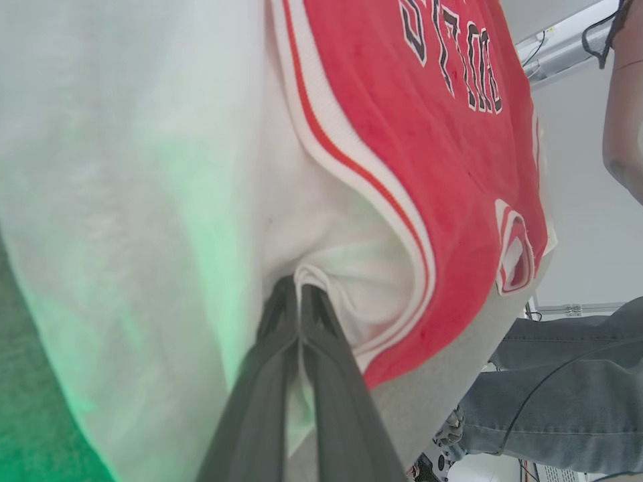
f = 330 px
How far away from the viewer does the point at (x=58, y=191) sit?
[1] 3.1 cm
[2] 6.3 cm
2
Along the viewing direction, how far away is the point at (x=40, y=255)?
[1] 6.1 cm
[2] 3.0 cm
[3] 1.5 cm
1
what's the real distance the point at (x=193, y=242) to the point at (x=148, y=46)
[1] 4.4 cm
[2] 6.2 cm
1
The point at (x=148, y=46) is how far from the camera?
[1] 6.8 cm
[2] 31.9 cm
[3] 3.1 cm
[4] 14.7 cm
1
Estimate the distance that separates the point at (x=116, y=207) and the point at (x=40, y=255).
1.7 cm
Need depth of the point at (x=116, y=207) from the camera.
[1] 4.4 cm
[2] 7.0 cm
[3] 11.2 cm
[4] 17.8 cm
2
